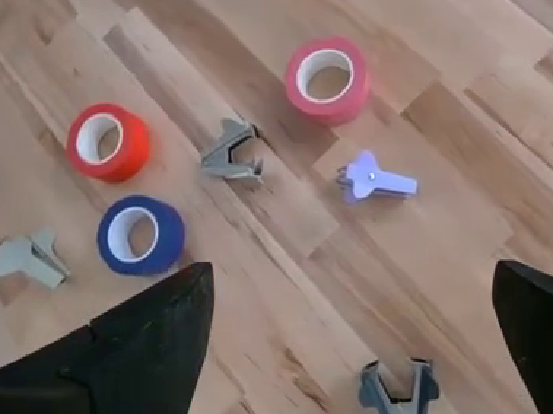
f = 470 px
Prompt: To make the red tape roll at 334,51 bump the orange tape roll at 105,117 by a sideways shove, should the shove go rightward or leftward, as the camera sees it?
A: leftward B: rightward
Response: A

Prompt: Is it true that the orange tape roll at 105,117 is anywhere but the right half of the image?
A: yes B: no
Response: A

